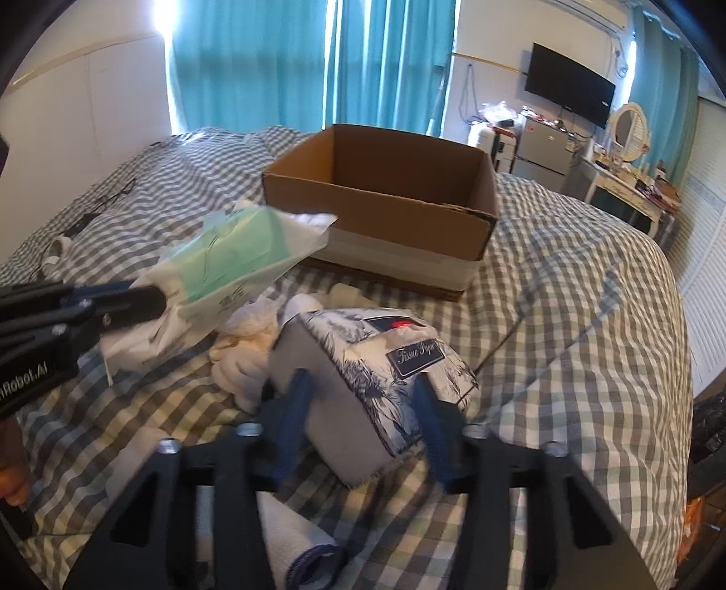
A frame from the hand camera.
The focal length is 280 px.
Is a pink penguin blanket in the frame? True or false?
false
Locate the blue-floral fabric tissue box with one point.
<377, 363>
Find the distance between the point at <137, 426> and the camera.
0.123 metres
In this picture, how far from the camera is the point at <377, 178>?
0.382 metres
